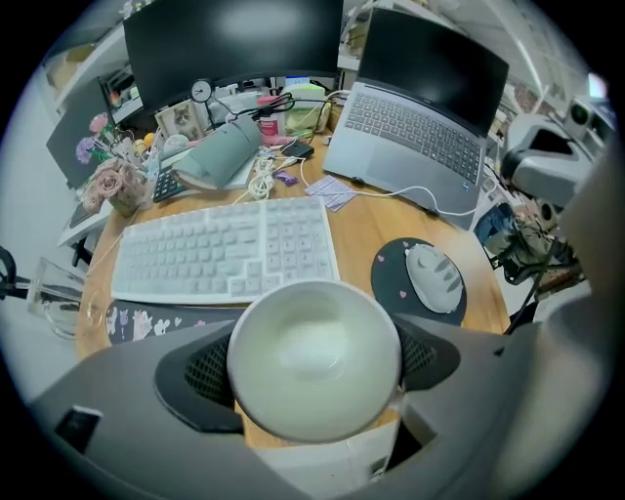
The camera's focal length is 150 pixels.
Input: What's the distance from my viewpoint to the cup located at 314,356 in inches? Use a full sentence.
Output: Along the camera's viewing axis, the cup located at 314,356 is 3.8 inches out.
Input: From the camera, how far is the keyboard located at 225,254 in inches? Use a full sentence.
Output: The camera is separated from the keyboard located at 225,254 by 6.8 inches.
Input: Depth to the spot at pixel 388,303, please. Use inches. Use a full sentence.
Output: The spot at pixel 388,303 appears at a camera distance of 7.0 inches.
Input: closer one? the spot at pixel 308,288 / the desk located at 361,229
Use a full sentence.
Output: Comparing the spot at pixel 308,288 and the desk located at 361,229, the smaller distance from the camera belongs to the spot at pixel 308,288.
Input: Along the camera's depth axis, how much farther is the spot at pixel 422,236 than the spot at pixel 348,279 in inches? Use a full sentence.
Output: Along the depth axis, the spot at pixel 422,236 lies beyond the spot at pixel 348,279 by 2.0 inches.
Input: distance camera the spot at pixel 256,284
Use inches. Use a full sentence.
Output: The scene depth at the spot at pixel 256,284 is 6.4 inches.
